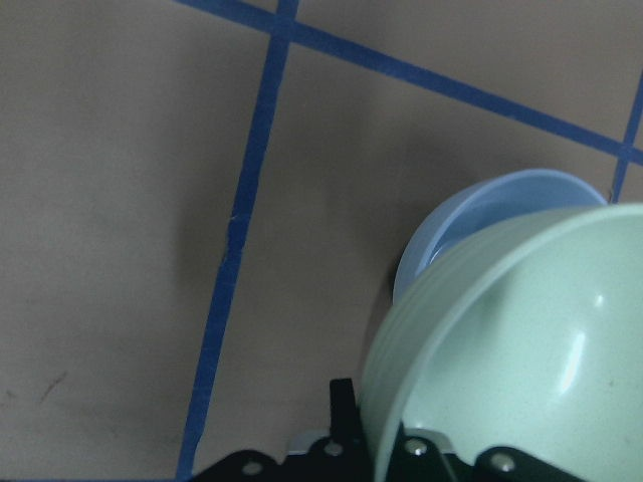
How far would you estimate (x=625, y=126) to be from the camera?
1.003 ft

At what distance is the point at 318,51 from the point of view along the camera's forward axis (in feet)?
0.768

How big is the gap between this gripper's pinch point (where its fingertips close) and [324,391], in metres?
0.109

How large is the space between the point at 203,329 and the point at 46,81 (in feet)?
0.436

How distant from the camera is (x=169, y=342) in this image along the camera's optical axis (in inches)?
9.19

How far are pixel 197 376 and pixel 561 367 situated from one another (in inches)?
6.71

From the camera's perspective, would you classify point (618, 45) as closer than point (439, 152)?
No

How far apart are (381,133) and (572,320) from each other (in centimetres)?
13.1

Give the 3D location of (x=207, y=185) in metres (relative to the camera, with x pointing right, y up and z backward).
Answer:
(-0.057, 0.028, -0.227)

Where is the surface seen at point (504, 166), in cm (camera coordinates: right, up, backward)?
(10.8, 4.6, -27.9)

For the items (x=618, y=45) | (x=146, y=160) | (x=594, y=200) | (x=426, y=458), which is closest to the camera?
(x=426, y=458)

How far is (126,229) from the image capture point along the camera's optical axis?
0.717 feet

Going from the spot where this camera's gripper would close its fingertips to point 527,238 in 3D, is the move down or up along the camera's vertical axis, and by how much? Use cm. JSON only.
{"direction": "up", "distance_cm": 5.9}

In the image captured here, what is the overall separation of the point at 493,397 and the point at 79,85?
0.218 m

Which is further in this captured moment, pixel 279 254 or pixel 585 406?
pixel 279 254

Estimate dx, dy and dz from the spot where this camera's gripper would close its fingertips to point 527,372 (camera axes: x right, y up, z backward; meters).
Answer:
(0.069, 0.006, -0.026)

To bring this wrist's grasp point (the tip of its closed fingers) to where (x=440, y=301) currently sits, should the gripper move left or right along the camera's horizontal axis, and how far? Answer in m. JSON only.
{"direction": "right", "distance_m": 0.019}

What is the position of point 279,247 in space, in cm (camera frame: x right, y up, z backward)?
(-2.3, -0.2, -24.3)

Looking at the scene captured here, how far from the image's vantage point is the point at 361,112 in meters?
0.246

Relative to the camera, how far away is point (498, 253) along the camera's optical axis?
12.6cm

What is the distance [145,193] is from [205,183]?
0.092 feet

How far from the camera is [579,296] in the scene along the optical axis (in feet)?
0.583

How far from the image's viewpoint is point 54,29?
0.197 meters

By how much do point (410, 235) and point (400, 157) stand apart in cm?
4.5

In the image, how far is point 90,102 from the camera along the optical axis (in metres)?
0.205

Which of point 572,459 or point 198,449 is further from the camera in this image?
point 198,449

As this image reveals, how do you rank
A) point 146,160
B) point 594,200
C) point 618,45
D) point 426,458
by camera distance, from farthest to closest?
1. point 618,45
2. point 594,200
3. point 146,160
4. point 426,458
